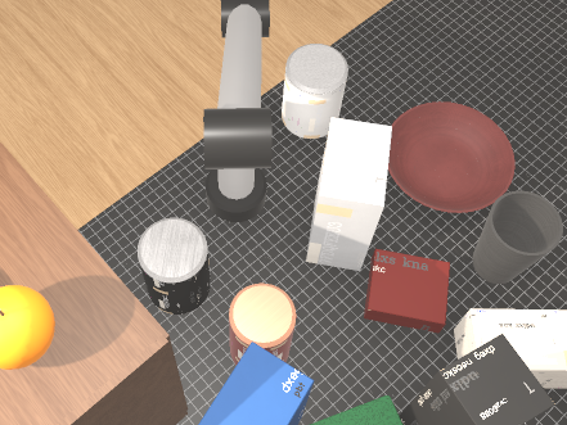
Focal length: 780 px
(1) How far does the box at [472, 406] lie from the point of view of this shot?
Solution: 65.7 cm, roughly.
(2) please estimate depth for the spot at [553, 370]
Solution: Depth: 81.4 cm.
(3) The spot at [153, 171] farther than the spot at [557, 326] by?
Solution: 116.1 cm.
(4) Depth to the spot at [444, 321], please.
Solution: Depth: 87.1 cm.
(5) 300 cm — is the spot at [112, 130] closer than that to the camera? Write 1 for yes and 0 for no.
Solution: 1
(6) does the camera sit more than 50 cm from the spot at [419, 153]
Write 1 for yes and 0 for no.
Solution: 1
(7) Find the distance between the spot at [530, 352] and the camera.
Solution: It's roughly 82.0 cm from the lens.
